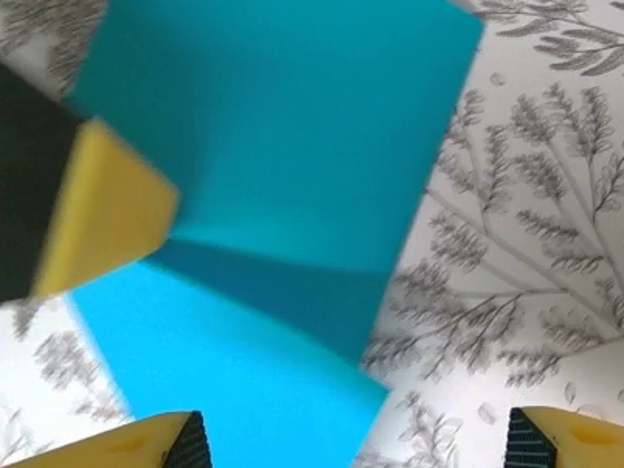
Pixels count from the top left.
- the spot at (x=123, y=319) distance from viewpoint: 17 centimetres
- depth reading for the spot at (x=50, y=339): 21 centimetres
- estimated 3D distance, the spot at (x=106, y=335) to the spot at (x=384, y=462): 9 centimetres
